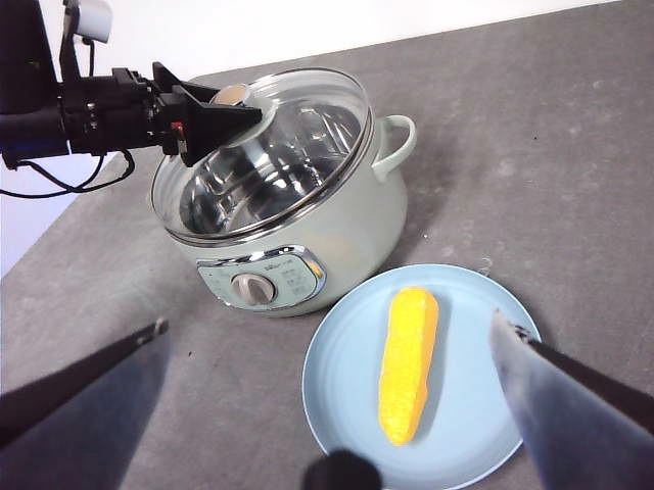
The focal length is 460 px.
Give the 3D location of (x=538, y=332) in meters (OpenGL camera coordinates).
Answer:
(0.157, -0.069, -0.357)

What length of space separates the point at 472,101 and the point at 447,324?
33.9 cm

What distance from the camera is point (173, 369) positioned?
503 millimetres

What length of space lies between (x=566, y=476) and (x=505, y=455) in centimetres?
24.3

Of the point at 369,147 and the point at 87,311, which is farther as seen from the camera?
the point at 87,311

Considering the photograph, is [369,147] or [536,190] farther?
[536,190]

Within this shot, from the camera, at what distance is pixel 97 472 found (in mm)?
95

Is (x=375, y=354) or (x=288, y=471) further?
(x=375, y=354)

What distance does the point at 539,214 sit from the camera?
0.46 metres

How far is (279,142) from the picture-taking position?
0.55 meters

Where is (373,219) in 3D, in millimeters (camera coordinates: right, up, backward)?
(36, 22, -428)

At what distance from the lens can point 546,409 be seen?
0.346 feet

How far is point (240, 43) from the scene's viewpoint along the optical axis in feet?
3.11

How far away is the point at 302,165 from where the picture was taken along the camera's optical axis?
56.2 centimetres

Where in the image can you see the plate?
[337,393]

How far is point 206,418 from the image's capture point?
0.45 metres

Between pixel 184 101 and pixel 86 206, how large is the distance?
563 millimetres

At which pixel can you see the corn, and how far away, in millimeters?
(409, 363), 363 millimeters
